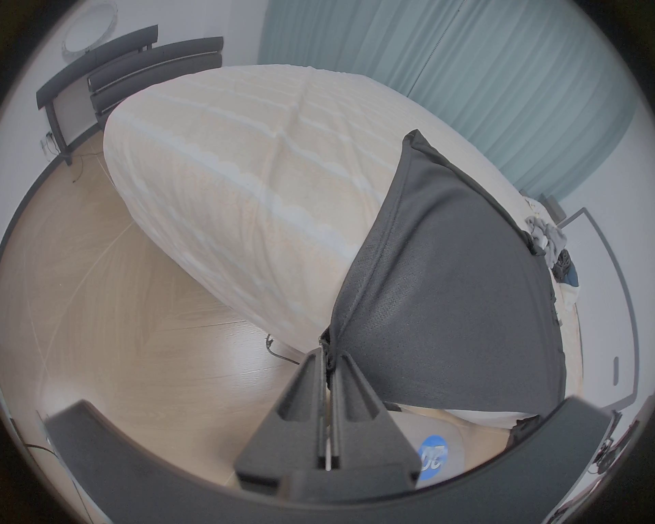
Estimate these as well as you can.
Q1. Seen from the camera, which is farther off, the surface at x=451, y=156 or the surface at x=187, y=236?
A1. surface at x=451, y=156

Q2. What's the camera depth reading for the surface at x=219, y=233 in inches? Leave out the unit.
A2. 5.6

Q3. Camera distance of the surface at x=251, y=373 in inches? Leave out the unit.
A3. 16.0

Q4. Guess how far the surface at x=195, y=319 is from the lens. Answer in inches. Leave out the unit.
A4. 16.4

